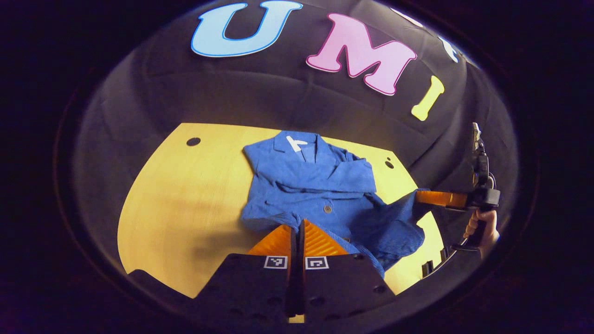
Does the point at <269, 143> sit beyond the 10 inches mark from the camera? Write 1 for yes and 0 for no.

1

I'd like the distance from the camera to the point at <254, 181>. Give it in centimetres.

The camera is 36.3 centimetres from the point at <254, 181>.

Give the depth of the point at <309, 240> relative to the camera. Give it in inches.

I'd say 4.2 inches.

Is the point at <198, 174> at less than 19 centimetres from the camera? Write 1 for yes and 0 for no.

0

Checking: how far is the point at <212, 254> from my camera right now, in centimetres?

Estimated at 21.9 centimetres.

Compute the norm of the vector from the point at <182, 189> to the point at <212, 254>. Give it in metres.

That's roughly 0.207 metres.

